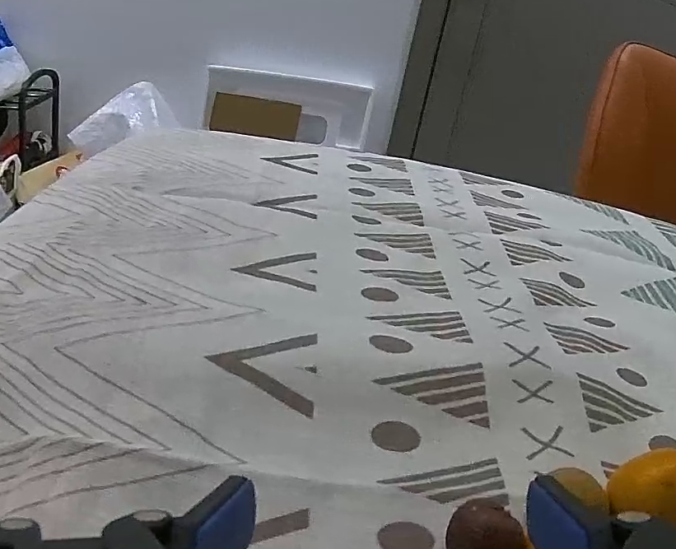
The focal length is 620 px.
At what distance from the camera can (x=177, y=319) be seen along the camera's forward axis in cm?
25.9

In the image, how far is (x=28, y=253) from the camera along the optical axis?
289mm

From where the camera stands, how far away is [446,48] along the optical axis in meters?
1.57

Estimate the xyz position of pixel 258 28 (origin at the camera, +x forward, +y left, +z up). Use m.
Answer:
(1.575, 0.226, 0.674)

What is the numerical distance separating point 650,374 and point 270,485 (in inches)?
8.07

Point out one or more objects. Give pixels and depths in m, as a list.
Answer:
- orange (660, 489): 0.175 m
- brown wrinkled fruit (485, 538): 0.165 m

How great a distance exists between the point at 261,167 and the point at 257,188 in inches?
1.68

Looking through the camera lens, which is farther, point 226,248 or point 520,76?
point 520,76

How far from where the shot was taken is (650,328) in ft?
1.06

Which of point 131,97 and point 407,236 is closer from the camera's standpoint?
point 407,236

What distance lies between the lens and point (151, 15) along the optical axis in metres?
1.56

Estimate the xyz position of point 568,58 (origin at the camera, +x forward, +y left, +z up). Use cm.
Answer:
(155.1, -62.4, 61.9)

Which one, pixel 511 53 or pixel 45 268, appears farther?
pixel 511 53

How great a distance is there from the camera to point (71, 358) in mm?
226

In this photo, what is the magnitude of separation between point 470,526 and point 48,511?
0.13 m

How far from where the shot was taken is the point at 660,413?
25.6 centimetres

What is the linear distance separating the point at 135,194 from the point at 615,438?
0.31 meters

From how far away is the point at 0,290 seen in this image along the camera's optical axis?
0.843 feet
